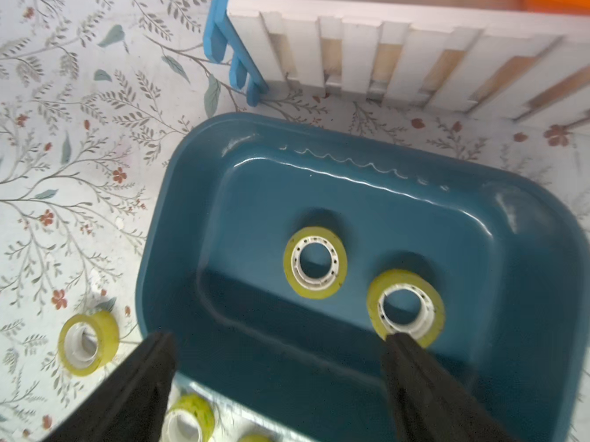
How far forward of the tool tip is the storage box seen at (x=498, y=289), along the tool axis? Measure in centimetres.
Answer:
9.1
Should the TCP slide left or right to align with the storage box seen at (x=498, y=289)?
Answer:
right
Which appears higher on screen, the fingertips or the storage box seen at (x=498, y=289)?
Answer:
the storage box seen at (x=498, y=289)
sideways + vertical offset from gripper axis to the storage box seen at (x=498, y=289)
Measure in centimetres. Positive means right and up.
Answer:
[15.2, -6.5]
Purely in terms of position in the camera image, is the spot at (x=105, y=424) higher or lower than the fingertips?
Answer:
lower
